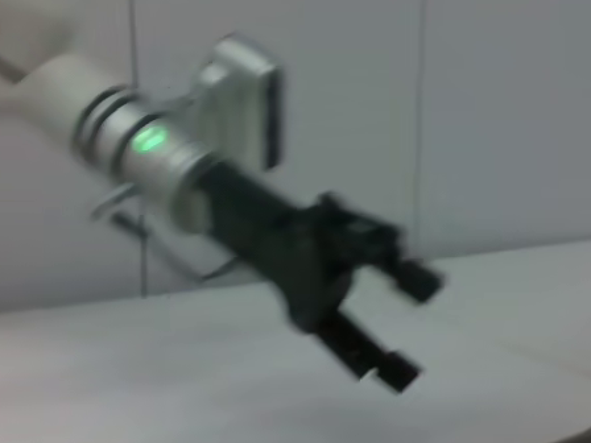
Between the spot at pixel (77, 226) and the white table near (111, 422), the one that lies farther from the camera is the spot at pixel (77, 226).
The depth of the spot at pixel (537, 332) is 74.5 cm.
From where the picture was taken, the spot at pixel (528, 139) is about 118.4 cm away.
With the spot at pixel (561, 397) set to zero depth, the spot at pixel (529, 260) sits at 53.6 cm.
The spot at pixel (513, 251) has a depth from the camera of 118.3 cm.
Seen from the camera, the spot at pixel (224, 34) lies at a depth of 93.9 cm.
